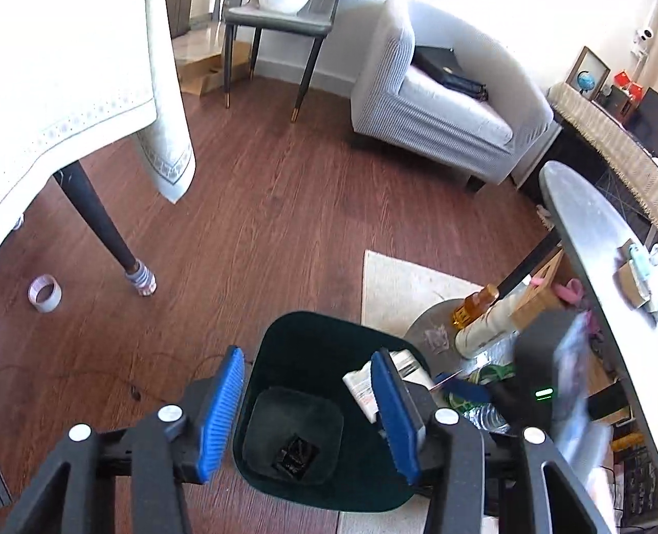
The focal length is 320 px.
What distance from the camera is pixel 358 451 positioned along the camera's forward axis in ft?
1.578

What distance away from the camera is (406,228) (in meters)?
0.985

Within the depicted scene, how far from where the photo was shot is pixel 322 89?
59.50 inches

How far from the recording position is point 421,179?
120.4 centimetres

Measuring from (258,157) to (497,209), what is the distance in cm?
105.5

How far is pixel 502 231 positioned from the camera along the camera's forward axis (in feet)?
3.889

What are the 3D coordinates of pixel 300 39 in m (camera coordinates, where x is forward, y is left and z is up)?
(1.298, 0.123, 1.166)

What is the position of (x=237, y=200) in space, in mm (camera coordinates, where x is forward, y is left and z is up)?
(853, 257, 190)

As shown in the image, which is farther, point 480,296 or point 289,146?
point 289,146

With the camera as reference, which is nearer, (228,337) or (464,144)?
(228,337)

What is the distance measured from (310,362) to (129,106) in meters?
0.442

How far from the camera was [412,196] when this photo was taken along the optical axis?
3.649 ft

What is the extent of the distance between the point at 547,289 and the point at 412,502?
499mm

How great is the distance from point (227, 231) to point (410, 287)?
50.9 cm

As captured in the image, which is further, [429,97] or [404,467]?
[429,97]

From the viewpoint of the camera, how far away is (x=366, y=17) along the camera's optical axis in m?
1.157

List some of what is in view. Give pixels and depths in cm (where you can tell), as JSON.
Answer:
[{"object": "dark green trash bin", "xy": [308, 345], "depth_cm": 44.8}, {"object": "small dark wrapper", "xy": [295, 452], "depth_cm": 49.9}, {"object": "package", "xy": [362, 388], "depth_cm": 24.4}, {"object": "sofa", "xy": [436, 104], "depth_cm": 93.0}, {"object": "white cloth", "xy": [27, 89]}, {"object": "tape roll", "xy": [45, 293], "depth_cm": 50.7}]

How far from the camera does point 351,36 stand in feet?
4.116
